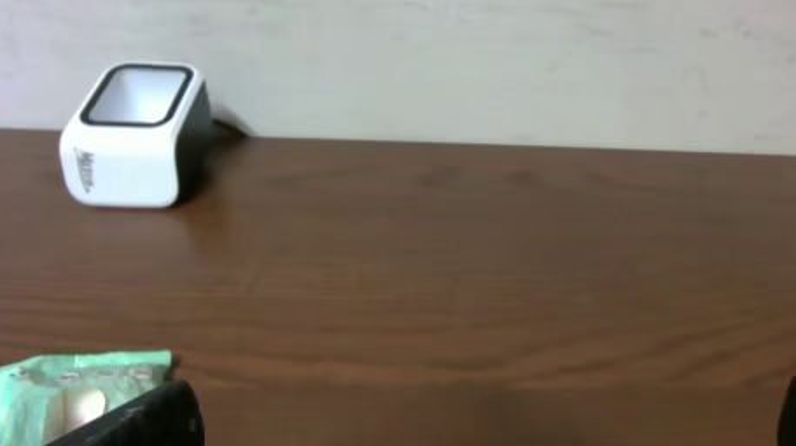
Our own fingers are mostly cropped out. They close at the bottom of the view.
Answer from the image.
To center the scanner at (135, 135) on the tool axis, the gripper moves 10.3 inches to the left and 1.6 inches down.
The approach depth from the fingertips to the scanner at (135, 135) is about 13.2 inches.
